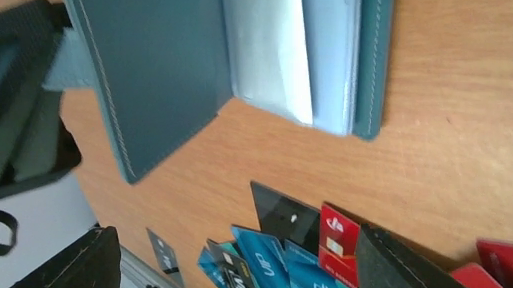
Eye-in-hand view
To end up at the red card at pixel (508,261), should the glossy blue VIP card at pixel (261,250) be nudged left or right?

Right

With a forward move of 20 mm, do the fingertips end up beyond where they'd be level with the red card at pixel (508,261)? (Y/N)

N

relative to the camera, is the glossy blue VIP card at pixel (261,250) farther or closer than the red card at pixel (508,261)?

Farther

